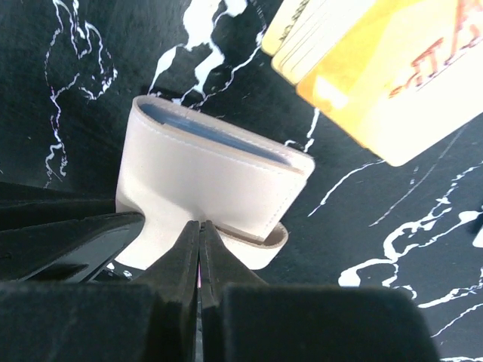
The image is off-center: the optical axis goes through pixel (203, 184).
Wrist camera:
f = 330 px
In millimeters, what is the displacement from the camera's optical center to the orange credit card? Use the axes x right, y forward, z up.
(69, 103, 37)
